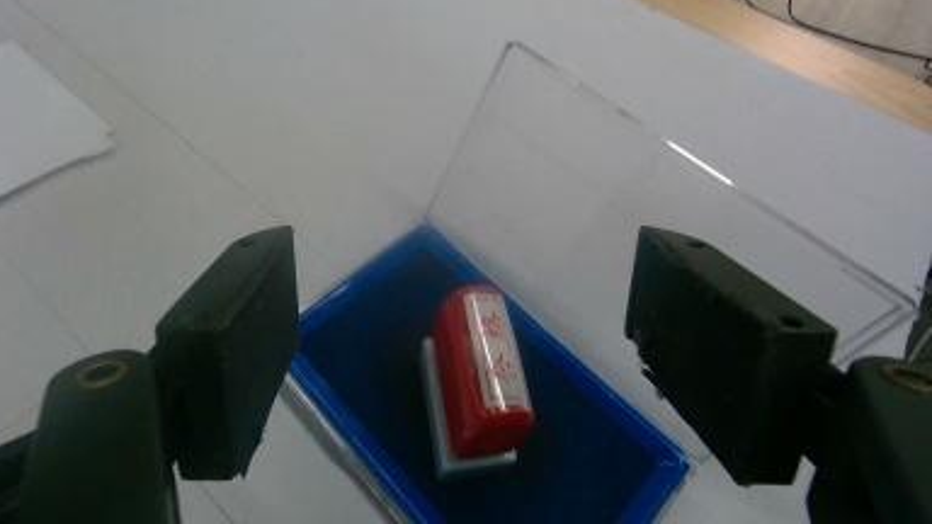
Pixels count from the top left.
[INFO] the red cylindrical stamp tip-to-tip length: 5.3 cm.
[INFO] depth to the red cylindrical stamp: 15.5 cm.
